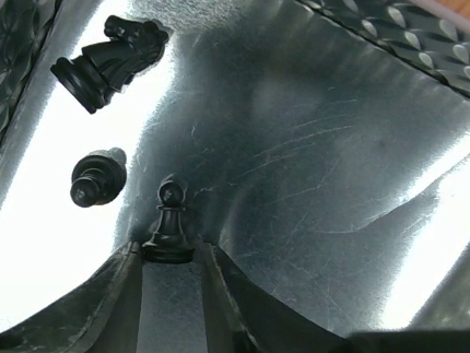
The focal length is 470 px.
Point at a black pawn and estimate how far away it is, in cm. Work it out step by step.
Pixel: (167, 248)
Edge pixels: (158, 189), (170, 263)
Apparent size = √((170 - 158)² + (263 - 189)²) = 75 px
True size ≈ 2.3 cm
Depth = focal length · true size / apparent size = 470 · 2.3 / 75 = 14.4 cm
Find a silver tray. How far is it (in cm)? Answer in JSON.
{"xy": [412, 176], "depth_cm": 14.2}
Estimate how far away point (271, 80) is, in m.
0.14
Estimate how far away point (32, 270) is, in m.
0.16
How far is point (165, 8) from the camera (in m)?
0.14
